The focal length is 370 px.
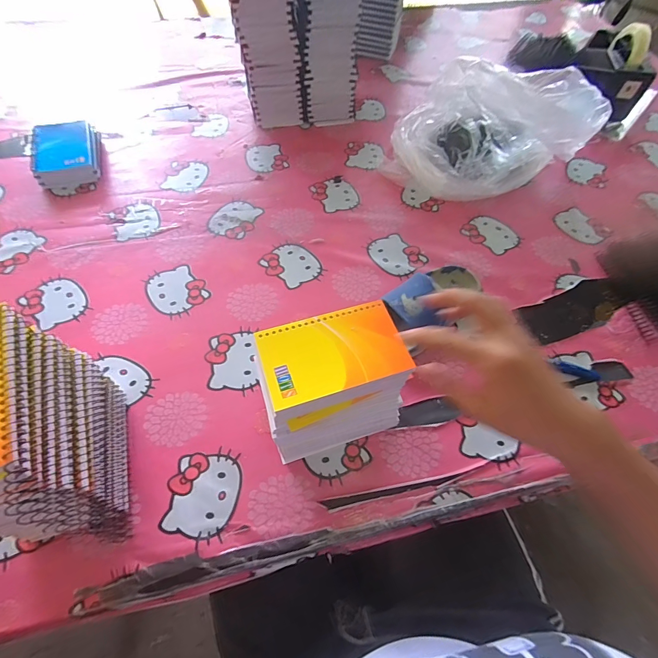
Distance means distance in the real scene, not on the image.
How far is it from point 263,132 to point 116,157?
26.6cm

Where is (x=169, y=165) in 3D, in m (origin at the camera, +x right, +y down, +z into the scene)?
(-0.279, -0.286, 0.642)

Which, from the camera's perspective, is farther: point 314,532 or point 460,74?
point 460,74

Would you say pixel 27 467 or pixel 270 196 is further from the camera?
pixel 270 196

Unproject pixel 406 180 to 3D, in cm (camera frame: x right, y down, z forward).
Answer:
(13.3, -25.3, 62.6)

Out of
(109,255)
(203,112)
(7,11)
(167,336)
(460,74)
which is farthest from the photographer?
(7,11)

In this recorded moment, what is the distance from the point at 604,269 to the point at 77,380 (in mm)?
686

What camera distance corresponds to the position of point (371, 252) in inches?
21.98

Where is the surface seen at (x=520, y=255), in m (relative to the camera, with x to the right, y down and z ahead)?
(0.294, -0.113, 0.565)

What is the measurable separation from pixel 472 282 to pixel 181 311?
0.397 metres

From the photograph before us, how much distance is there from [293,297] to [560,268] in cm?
40.6

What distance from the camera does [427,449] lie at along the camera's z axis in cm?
40.7

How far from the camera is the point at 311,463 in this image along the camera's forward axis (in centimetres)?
39.5

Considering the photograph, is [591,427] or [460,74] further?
[460,74]

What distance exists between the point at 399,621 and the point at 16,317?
0.478m

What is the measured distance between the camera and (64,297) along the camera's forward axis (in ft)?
1.622

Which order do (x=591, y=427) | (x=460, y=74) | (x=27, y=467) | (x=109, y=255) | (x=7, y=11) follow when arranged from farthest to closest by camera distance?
(x=7, y=11), (x=460, y=74), (x=109, y=255), (x=591, y=427), (x=27, y=467)

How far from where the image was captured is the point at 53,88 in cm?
75.7

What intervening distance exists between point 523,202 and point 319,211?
35.3 centimetres

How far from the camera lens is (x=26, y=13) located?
4.643 ft

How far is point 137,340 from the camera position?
0.464 metres

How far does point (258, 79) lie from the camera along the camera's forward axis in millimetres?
638

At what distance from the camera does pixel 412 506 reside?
0.375 metres
